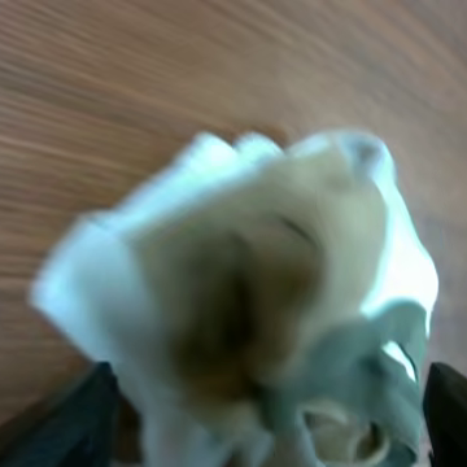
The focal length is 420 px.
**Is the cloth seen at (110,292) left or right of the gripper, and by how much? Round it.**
Left by 5 cm

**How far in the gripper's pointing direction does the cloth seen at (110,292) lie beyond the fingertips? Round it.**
3 cm

